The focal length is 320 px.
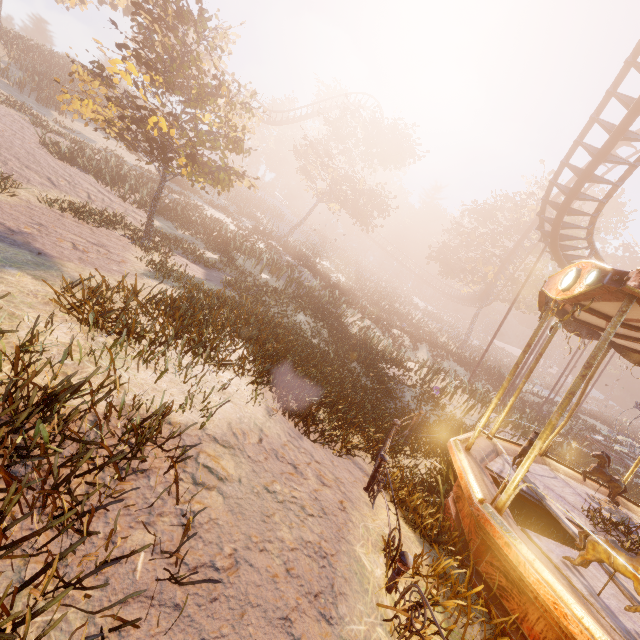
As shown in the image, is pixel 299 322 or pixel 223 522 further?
pixel 299 322

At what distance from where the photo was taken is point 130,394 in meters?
3.54

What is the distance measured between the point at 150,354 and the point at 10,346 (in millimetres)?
1358

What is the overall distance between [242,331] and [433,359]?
22085 mm

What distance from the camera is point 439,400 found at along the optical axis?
13.4 m

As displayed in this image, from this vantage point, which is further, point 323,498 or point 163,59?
point 163,59

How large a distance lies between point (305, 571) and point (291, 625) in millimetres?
508

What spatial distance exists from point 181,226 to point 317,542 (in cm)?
1639

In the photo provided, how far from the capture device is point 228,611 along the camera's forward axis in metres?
2.31

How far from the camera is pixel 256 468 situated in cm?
395

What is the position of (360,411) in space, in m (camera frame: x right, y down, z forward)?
(1.14, 2.58, 9.02)

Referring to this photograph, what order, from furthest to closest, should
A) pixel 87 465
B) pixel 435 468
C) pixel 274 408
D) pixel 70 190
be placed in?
1. pixel 70 190
2. pixel 435 468
3. pixel 274 408
4. pixel 87 465

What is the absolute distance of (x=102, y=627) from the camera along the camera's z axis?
1.85 metres

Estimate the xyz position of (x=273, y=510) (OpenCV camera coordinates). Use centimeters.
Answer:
(-50, 204, 343)

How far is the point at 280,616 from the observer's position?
247cm

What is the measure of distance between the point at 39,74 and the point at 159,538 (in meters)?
36.4

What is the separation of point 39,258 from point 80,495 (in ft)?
18.6

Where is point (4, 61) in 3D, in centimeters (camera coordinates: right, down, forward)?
(-2453, -2009, 2488)

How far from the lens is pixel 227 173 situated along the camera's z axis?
399 inches

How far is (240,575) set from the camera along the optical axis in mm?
2586

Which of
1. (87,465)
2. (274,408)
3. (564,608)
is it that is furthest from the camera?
(274,408)

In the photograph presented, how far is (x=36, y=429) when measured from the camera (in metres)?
2.48
